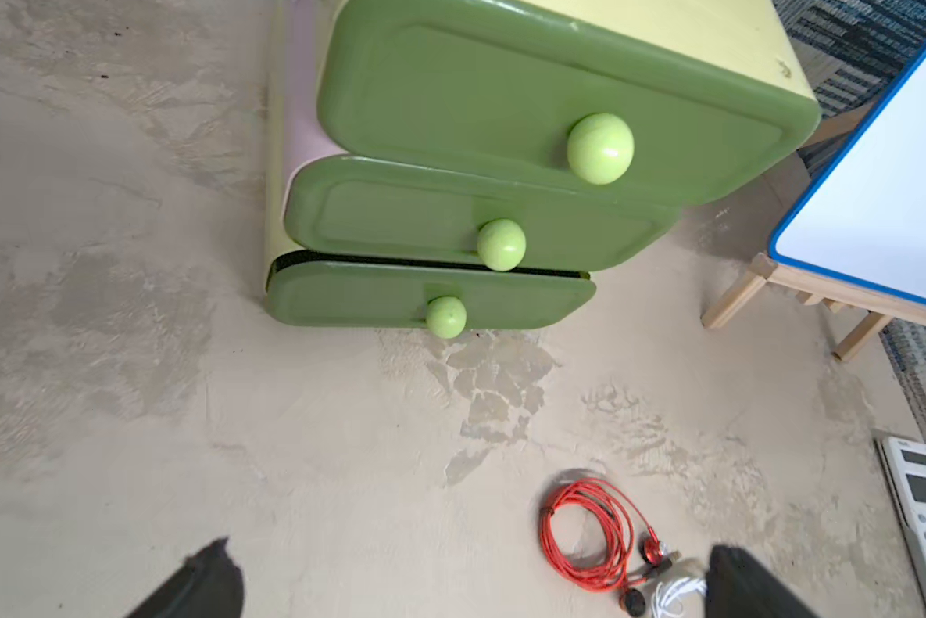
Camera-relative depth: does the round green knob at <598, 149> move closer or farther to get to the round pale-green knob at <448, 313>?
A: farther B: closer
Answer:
A
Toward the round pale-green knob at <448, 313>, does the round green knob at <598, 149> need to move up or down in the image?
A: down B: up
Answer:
A
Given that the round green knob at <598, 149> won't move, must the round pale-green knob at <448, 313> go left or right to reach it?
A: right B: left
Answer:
A
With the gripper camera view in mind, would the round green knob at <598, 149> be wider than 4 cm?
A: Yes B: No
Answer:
B
